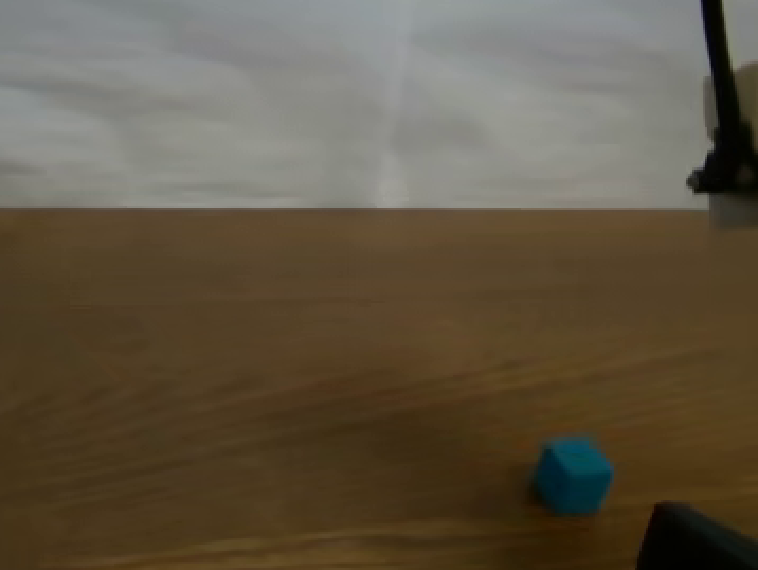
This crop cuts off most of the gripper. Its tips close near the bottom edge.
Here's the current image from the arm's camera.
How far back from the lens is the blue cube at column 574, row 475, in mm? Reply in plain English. It's 341 mm away.
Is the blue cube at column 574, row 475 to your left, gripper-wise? No
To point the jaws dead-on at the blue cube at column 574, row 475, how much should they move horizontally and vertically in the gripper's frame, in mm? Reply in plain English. Go 123 mm right and 161 mm down.
